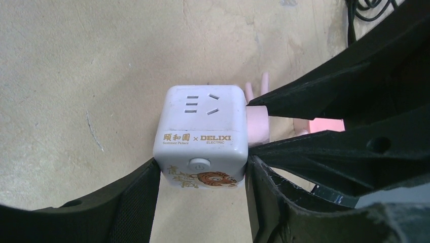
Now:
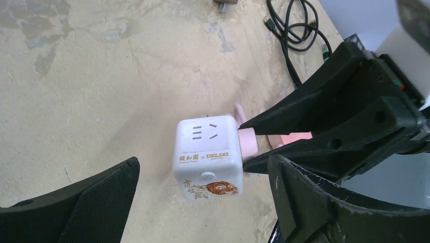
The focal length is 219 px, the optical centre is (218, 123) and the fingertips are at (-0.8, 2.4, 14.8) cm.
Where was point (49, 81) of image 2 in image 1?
[74, 2]
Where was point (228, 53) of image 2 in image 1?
[288, 8]
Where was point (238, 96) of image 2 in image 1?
[289, 64]
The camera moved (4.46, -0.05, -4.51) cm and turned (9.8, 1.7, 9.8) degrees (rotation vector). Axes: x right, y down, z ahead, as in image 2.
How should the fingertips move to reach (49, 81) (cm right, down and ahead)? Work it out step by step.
In image 1: (74, 2)
Lens distortion: small, but the point shifts too little to triangulate reliably
Estimated depth ≈ 22.0 cm
Right of the camera ≈ -17.3 cm
Down from the camera ≈ -4.3 cm
From the fingertips = (right, down, depth) - fingertips = (-17.3, -4.3, 22.0) - (-0.8, 2.4, 14.8) = (-16.5, -6.7, 7.2) cm
Would the fingertips close on that exact spot? no
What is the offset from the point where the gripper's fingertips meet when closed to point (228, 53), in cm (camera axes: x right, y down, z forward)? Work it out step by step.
In image 1: (288, 8)
Lens distortion: small
Corrected for the turn = (288, 8) rotated by (-9.8, -1.7, -9.8) degrees = (260, 44)
Disparity in x = 260 - 228 = 32 px
Pixels from centre = 260 - 218 = 42 px
Depth = (focal length * move right - pixels from centre * move ahead) / disparity = (219 * 4.46 - 42 * (-4.51)) / 32 = (976.74 - (-189.42)) / 32 = 1166.16 / 32 = 36.4 cm
Right of the camera = (x - centre x) * depth / focal length = (228 - 218) * 36.4 / 219 = 1.7 cm
Down from the camera = (y - centre y) * depth / focal length = (53 - 123) * 36.4 / 219 = -11.6 cm
From the fingertips = (right, down, depth) - fingertips = (1.7, -11.6, 36.4) - (-0.8, 2.4, 14.8) = (2.5, -14.0, 21.6) cm
Would the fingertips close on that exact spot? no
